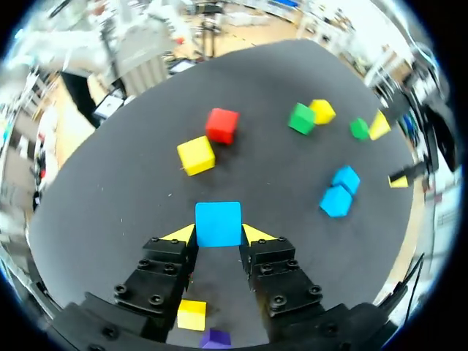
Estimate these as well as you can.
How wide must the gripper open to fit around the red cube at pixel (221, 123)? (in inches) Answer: 1.3
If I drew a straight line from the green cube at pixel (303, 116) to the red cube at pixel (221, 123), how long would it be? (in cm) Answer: 11.5
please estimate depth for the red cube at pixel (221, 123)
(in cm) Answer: 17.4
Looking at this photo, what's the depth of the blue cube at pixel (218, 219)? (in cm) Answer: 9.6
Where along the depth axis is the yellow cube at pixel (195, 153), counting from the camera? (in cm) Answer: 16.0
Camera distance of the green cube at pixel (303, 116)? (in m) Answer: 0.186
